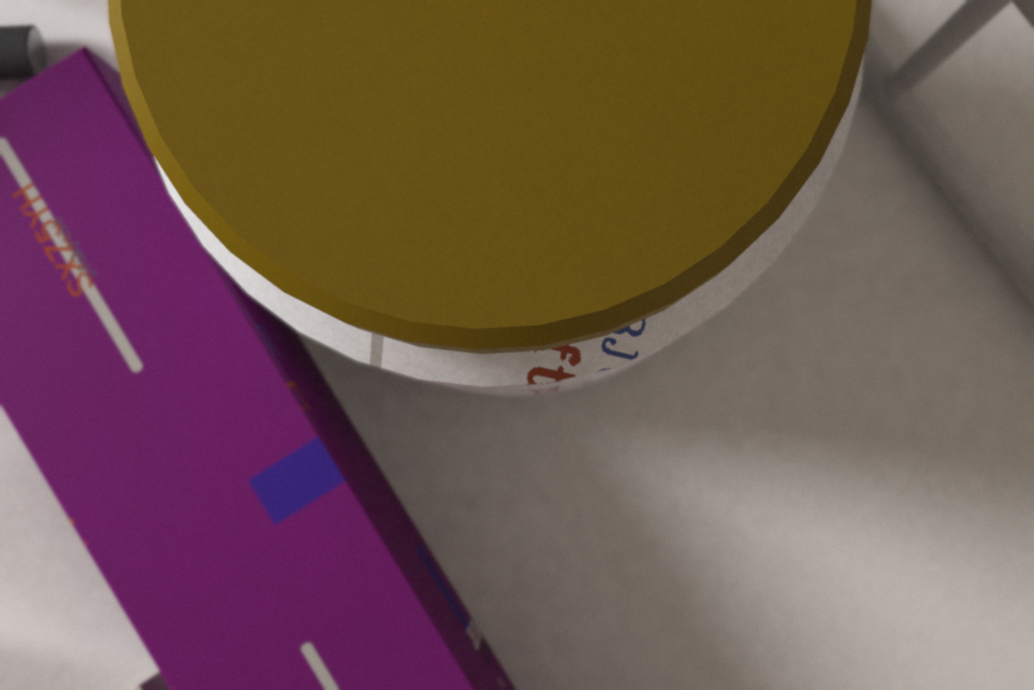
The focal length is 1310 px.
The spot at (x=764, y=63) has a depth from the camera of 135 mm.
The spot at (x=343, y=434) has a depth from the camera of 240 mm.
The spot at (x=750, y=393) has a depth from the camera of 258 mm.
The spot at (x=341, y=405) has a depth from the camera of 259 mm.
